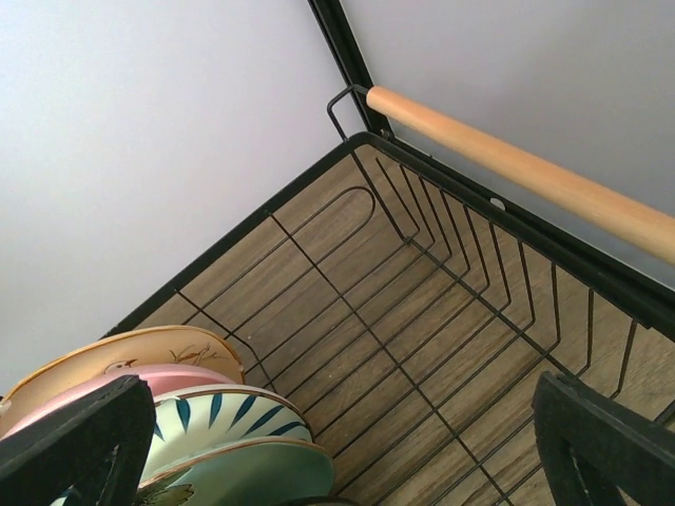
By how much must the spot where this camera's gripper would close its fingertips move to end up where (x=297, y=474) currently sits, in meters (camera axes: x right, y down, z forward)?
(-0.029, 0.130, 0.207)

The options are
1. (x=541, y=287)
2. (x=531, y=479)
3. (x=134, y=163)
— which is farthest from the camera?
(x=134, y=163)

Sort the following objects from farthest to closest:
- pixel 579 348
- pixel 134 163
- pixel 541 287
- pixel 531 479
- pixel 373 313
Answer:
pixel 134 163 → pixel 373 313 → pixel 541 287 → pixel 579 348 → pixel 531 479

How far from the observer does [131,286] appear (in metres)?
0.61

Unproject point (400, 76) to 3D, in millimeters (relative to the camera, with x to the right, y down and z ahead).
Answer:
(84, -229, 531)

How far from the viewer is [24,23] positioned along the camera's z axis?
41.3 centimetres

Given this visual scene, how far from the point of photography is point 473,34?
0.37 m

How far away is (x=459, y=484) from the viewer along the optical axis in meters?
0.33

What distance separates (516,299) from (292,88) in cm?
41.3

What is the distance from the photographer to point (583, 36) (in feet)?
0.92

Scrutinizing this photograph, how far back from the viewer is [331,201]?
0.57m

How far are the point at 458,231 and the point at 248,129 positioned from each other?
0.33 meters

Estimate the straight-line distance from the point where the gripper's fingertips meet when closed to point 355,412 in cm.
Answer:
32.3

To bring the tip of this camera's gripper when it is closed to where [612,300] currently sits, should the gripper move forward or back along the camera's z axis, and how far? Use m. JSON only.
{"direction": "forward", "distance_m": 0.122}

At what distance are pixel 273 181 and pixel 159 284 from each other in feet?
0.78

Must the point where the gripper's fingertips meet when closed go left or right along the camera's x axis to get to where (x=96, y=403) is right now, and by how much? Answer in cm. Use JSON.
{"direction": "left", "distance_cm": 4.7}

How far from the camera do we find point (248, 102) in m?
0.56

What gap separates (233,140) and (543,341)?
0.46 meters

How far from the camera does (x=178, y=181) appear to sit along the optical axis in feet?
1.87

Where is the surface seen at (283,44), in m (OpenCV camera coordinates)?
(-0.070, -0.279, 0.548)

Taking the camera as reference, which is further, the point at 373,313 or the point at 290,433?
the point at 373,313

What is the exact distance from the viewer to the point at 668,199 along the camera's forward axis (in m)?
0.31

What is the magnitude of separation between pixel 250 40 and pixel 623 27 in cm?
41.8

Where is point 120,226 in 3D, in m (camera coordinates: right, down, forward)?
(-0.294, -0.037, 0.560)

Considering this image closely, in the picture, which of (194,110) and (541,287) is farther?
(194,110)

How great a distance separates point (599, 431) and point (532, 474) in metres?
0.29

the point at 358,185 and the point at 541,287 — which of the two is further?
the point at 358,185
